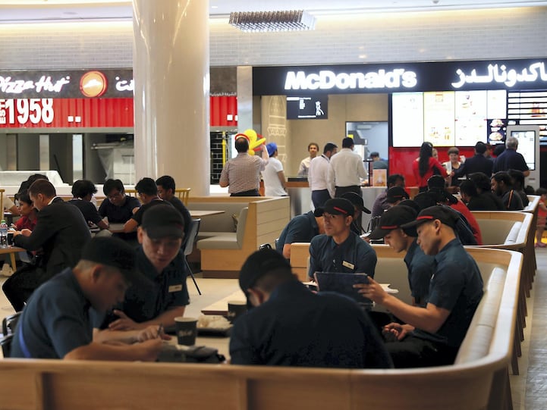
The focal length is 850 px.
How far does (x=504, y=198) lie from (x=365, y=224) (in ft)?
13.8

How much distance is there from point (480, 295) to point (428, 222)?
15.8 inches

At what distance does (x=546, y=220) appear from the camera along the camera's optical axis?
562 inches

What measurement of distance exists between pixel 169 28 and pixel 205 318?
7536mm

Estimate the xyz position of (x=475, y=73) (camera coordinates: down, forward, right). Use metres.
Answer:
(-2.15, 13.82, 3.29)

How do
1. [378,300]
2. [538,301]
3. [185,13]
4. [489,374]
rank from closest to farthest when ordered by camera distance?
[489,374]
[378,300]
[538,301]
[185,13]

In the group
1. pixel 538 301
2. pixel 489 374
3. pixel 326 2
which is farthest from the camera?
pixel 326 2

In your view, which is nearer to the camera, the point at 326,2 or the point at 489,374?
the point at 489,374

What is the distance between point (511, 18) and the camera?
45.0 feet

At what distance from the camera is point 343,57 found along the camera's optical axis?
1424cm

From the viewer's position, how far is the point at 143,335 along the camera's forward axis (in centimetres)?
298

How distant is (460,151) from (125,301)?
11.5 m

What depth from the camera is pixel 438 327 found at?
12.2 ft

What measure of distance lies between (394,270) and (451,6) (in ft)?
29.3

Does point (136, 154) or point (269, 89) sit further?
point (269, 89)

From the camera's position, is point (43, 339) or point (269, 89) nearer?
point (43, 339)

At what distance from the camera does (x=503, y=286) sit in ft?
13.4

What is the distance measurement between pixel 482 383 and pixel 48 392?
1.16m

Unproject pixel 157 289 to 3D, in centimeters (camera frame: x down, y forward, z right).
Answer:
(36, 357, -49)

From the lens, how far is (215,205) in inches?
407

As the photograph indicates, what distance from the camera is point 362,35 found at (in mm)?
14162

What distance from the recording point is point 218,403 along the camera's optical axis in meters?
2.21

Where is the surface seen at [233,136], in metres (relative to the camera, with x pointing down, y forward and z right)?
(-1.25, 15.35, -0.73)
